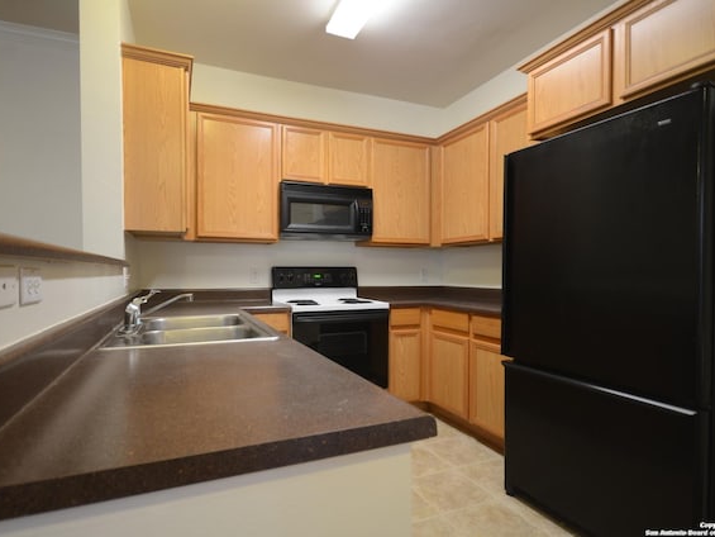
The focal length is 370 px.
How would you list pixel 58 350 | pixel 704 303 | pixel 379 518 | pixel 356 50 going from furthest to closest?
pixel 356 50
pixel 704 303
pixel 58 350
pixel 379 518

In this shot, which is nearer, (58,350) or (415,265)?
(58,350)

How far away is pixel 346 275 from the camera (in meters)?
3.22

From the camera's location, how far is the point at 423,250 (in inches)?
141

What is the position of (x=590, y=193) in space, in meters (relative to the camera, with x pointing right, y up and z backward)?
(0.92, 0.30, -1.50)

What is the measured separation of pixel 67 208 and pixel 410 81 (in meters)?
2.64

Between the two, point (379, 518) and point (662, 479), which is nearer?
point (379, 518)

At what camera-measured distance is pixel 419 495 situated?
74.4 inches

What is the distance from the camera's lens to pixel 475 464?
2195 mm

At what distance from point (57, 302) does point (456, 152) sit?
2.83 m

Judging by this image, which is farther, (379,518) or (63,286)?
(63,286)

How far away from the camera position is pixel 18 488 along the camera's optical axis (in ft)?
1.30

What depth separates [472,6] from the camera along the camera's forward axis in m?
2.20

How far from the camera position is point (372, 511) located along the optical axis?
612 millimetres

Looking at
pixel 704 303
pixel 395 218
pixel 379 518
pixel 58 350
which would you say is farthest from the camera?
pixel 395 218

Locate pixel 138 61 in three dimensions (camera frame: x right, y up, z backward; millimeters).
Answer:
(-1177, 1109, -1950)

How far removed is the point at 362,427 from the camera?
572 mm

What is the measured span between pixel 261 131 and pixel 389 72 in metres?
1.13

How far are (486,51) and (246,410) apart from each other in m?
2.93

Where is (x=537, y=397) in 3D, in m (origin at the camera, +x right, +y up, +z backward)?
(0.81, -0.58, -1.70)

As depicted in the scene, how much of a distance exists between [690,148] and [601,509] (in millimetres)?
1336

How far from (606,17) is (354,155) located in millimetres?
1741

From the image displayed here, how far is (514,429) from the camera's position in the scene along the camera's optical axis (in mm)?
1819
